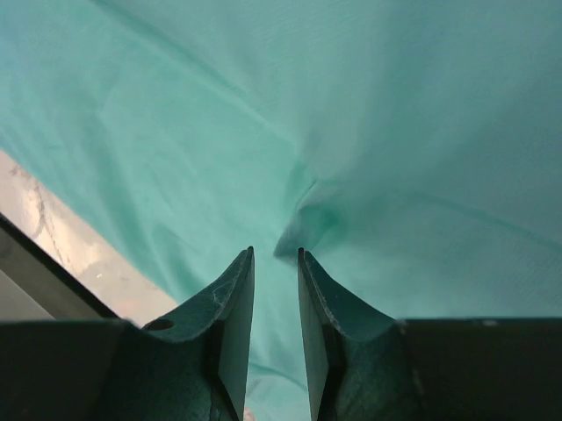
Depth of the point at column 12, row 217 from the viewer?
37.9 cm
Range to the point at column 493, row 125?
11.4 cm
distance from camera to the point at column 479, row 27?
10.3 cm
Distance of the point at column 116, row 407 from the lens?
3.4 cm
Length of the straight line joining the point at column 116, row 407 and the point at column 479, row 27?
12.8 cm
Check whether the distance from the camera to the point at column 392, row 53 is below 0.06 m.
no
